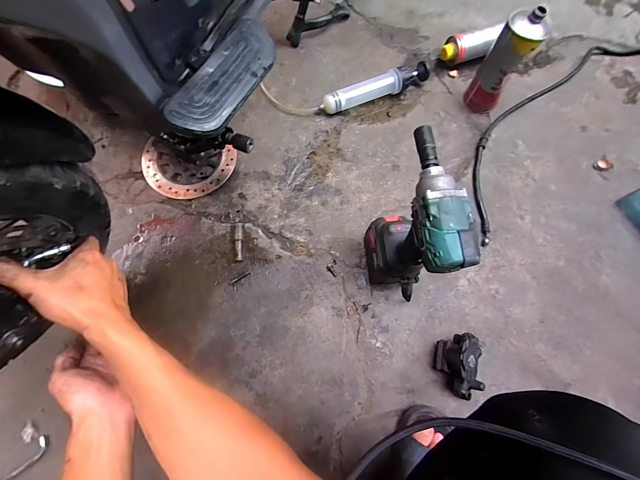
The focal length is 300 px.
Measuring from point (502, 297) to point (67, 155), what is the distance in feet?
2.38

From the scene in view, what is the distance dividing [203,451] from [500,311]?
22.05 inches

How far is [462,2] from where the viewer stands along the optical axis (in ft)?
2.70

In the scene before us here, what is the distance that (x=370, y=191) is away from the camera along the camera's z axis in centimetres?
67.0

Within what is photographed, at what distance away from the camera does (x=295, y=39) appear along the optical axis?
747 millimetres

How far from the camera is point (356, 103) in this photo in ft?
2.33

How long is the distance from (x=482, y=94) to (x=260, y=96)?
1.703 ft

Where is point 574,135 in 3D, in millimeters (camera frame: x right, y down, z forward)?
(583, -241, 702)

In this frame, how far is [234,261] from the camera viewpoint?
0.60 m

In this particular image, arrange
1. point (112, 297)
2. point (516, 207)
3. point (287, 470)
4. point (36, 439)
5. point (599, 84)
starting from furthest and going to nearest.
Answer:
point (599, 84), point (516, 207), point (36, 439), point (112, 297), point (287, 470)

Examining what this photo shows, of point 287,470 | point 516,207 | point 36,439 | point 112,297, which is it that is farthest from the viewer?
point 516,207

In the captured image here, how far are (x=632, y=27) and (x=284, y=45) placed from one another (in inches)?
35.05

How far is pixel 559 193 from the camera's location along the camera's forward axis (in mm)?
664

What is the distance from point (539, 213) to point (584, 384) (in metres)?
0.33

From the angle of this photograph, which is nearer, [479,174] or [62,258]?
[62,258]

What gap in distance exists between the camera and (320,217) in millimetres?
643

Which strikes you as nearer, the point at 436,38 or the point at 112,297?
the point at 112,297

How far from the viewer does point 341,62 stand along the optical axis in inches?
29.57

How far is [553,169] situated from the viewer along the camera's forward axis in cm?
67.5

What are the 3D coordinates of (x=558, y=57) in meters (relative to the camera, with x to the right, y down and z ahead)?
(0.600, -0.461, 0.767)

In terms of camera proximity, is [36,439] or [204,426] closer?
[204,426]

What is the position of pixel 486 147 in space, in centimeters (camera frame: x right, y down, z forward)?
(37.8, -21.0, 68.7)

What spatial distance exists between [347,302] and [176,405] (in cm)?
37.6
